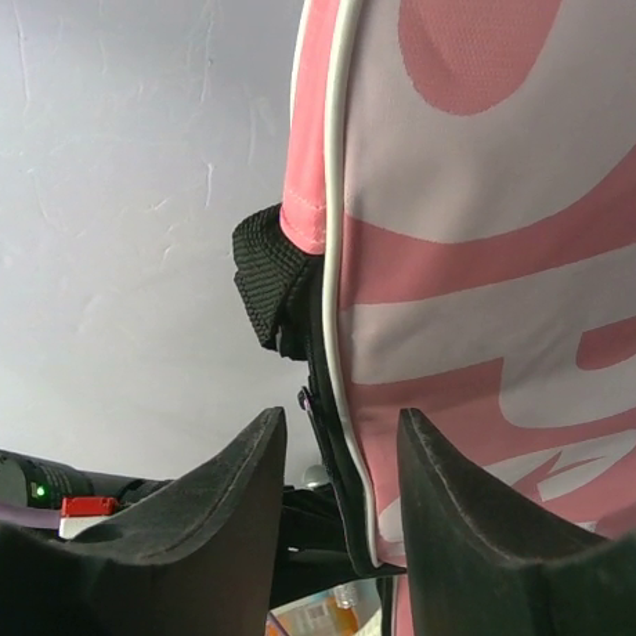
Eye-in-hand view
Does moving the pink bag seen at (609, 197) to the image centre require decreasing its x-coordinate?
Answer:
yes
Which side should I shove the pink bag seen at (609, 197) from, right or left, so it slides out of the frame across the closer side edge?
Answer:
left
